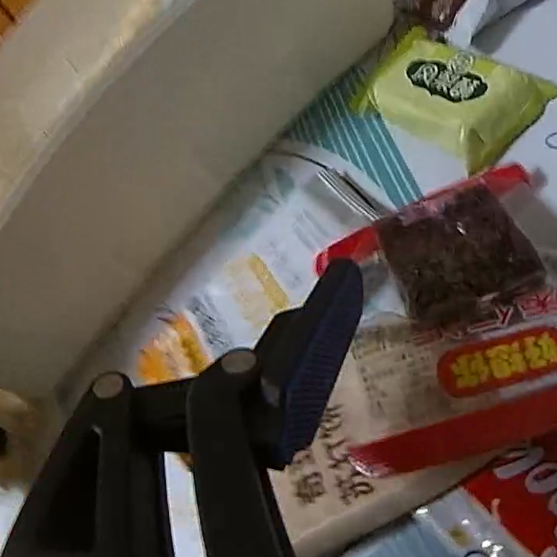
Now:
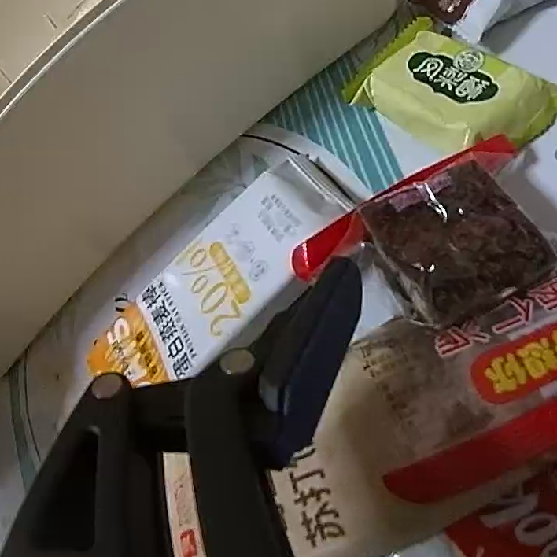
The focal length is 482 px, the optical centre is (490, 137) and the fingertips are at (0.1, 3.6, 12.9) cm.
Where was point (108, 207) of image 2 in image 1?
[142, 230]
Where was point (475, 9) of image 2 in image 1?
[464, 15]
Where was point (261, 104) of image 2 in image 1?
[277, 121]
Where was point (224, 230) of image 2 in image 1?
[261, 243]
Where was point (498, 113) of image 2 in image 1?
[489, 108]
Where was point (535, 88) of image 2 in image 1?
[522, 83]
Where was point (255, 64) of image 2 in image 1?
[269, 86]
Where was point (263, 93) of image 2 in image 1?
[277, 111]
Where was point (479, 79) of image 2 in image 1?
[471, 79]
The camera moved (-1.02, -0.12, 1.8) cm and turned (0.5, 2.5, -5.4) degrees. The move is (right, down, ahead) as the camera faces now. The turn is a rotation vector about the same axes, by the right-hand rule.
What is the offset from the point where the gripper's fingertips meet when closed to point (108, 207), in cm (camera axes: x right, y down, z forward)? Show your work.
In image 1: (142, 230)
Lens distortion: too large to triangulate
Depth by eye ≈ 14.1 cm
Right of the camera ≈ -14.7 cm
Down from the camera ≈ 2.7 cm
Offset = (right, down, depth) - fingertips = (-14.7, 2.7, 14.1) - (0.1, 3.6, 12.9) = (-14.8, -0.9, 1.2) cm
Between the fingers? no
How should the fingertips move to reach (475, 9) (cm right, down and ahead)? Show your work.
In image 1: (464, 15)
Lens distortion: small
Without the rotation = (464, 15) rotated by (-0.5, -2.5, 5.4) degrees = (454, 16)
Parallax in x = 454 - 475 = -21 px
Pixels from centre = 454 - 490 = -36 px
Depth = (focal length × move right - pixels from centre × move ahead) / parallax = (482 × (-1.02) - (-36) × 1.8) / (-21) = (-491.64 - (-64.8)) / (-21) = -426.84 / (-21) = 20.3 cm
Right of the camera = (x - centre x) × depth / focal length = (475 - 490) × 20.3 / 482 = -0.6 cm
Down from the camera = (y - centre y) × depth / focal length = (9 - 137) × 20.3 / 482 = -5.4 cm
Offset = (right, down, depth) - fingertips = (-0.6, -5.4, 20.3) - (0.1, 3.6, 12.9) = (-0.7, -9.0, 7.4) cm
Between the fingers? no
